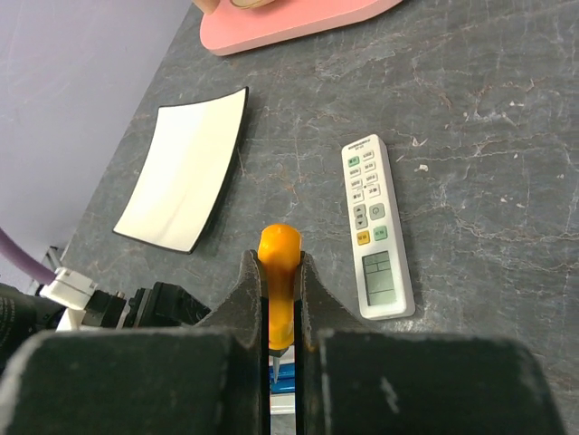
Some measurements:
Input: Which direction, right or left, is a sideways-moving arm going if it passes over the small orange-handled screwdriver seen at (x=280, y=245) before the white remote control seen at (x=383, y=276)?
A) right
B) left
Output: A)
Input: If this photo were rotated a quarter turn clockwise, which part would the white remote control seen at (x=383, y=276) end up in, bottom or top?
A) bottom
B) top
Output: A)
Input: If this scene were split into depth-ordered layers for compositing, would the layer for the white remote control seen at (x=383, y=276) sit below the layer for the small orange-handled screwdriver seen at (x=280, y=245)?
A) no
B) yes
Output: B)
